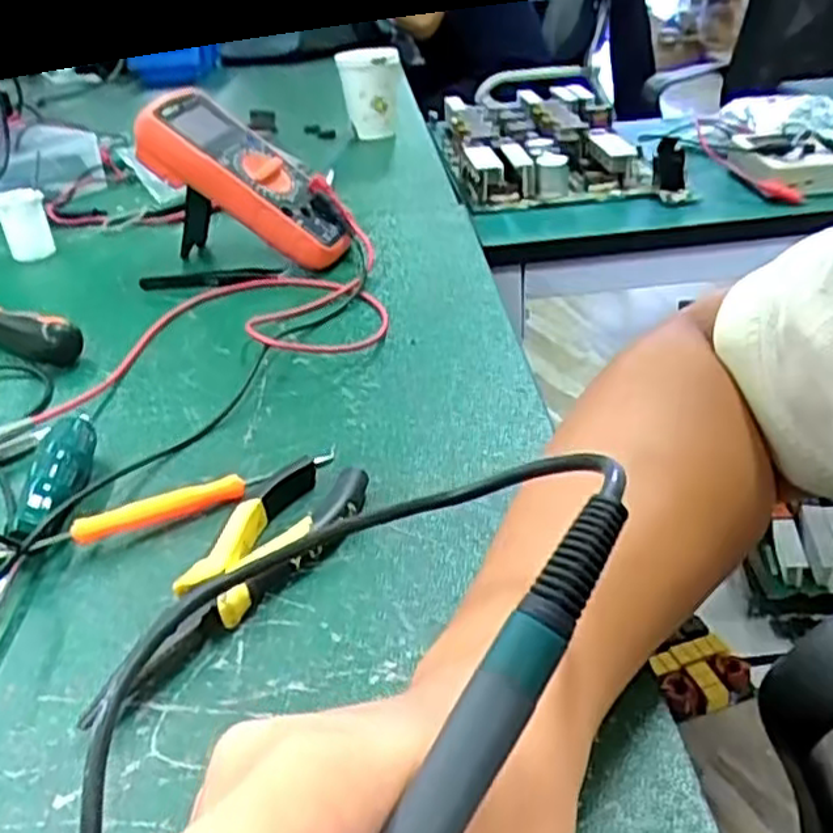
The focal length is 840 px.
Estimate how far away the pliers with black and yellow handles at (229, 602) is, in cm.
35.0
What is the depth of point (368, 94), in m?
0.91
